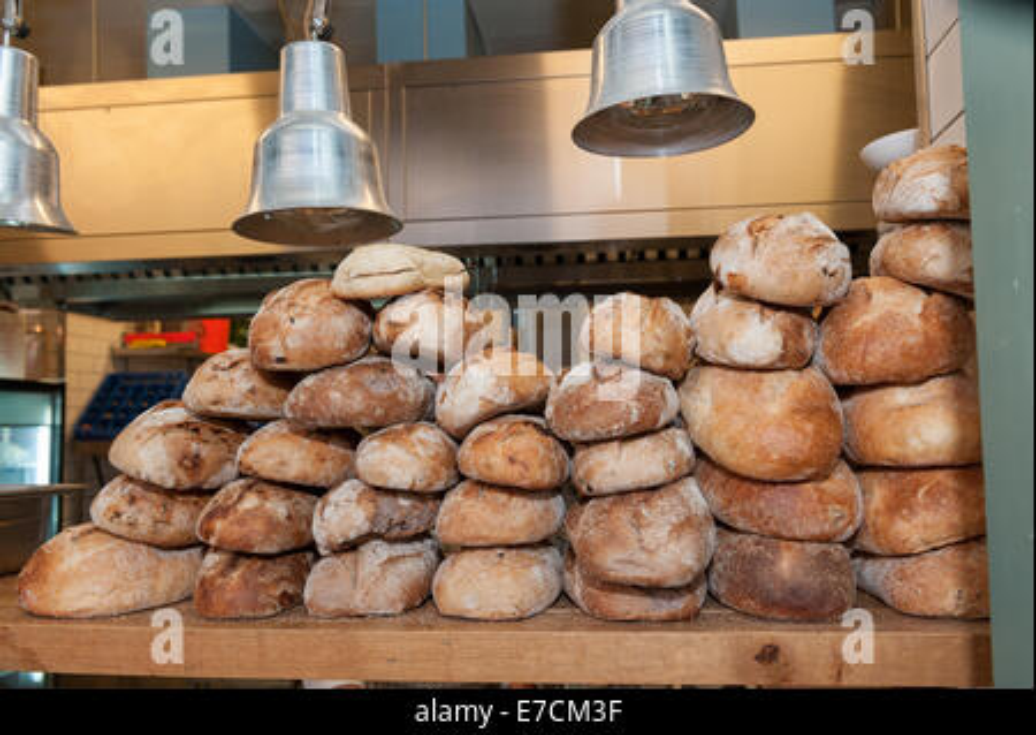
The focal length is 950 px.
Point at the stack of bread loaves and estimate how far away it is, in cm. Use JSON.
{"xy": [915, 395], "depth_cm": 121.0}
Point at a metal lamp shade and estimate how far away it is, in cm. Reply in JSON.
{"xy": [316, 162], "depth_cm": 143.9}
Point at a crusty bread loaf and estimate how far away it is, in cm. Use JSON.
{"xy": [104, 574], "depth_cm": 129.5}
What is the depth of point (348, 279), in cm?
132.1
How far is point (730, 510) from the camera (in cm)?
124.3
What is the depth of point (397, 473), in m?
1.227
